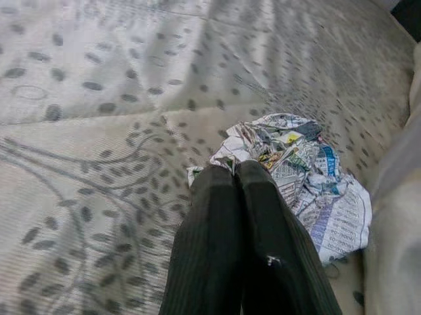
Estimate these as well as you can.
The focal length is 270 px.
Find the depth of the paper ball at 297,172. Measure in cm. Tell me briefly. Estimated at 13.3 centimetres.
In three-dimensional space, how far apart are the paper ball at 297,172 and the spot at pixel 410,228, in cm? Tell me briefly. Approximately 5.3 centimetres.
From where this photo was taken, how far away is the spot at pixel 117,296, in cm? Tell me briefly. Depth: 7.8 centimetres.
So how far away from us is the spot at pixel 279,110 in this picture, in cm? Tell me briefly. Roughly 18.1 centimetres.
